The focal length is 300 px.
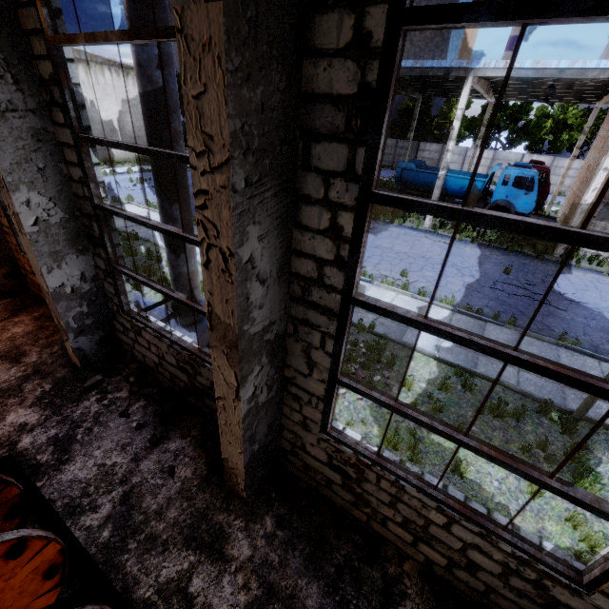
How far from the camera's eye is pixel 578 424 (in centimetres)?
677

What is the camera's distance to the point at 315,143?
8.10ft

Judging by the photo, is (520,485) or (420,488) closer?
(420,488)

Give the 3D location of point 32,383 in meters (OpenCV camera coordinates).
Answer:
(-5.33, 1.54, 5.97)

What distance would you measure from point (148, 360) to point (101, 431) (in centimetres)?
147

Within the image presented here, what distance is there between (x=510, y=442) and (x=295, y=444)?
4757 mm

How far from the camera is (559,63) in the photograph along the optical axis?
13.2 meters

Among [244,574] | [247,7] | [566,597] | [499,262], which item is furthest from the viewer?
[499,262]

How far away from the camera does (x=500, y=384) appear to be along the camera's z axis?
7.64 meters

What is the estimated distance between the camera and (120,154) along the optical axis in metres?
29.9

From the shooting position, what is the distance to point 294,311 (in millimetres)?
3373

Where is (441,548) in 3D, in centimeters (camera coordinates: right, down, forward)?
(164, 293, 365)

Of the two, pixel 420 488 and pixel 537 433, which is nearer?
pixel 420 488

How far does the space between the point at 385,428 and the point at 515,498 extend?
7.74 ft

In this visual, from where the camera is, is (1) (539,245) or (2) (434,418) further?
(1) (539,245)

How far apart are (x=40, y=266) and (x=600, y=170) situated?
21157 millimetres

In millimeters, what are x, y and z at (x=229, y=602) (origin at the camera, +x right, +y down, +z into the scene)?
(-882, 3521, 3594)

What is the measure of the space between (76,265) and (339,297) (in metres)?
5.12

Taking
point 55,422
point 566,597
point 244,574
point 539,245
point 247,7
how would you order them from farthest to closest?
point 539,245 > point 55,422 > point 244,574 > point 566,597 > point 247,7

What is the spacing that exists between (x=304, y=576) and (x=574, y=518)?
4559 millimetres

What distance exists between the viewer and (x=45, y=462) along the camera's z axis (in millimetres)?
4738

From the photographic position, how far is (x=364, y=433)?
242 inches

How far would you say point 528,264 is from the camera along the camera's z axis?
595 inches
